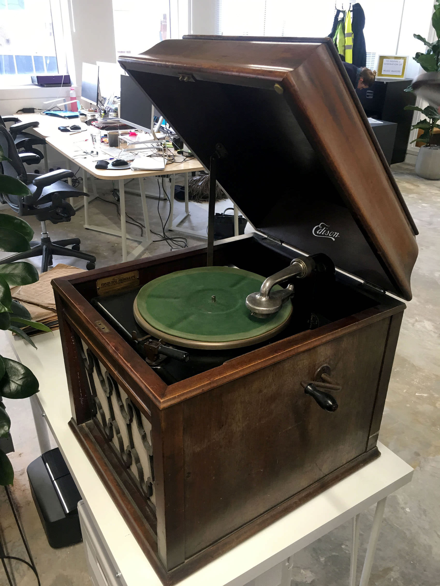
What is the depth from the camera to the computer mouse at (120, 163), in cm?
302.7
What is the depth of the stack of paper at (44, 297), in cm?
150.8
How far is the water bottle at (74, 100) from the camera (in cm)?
490.2
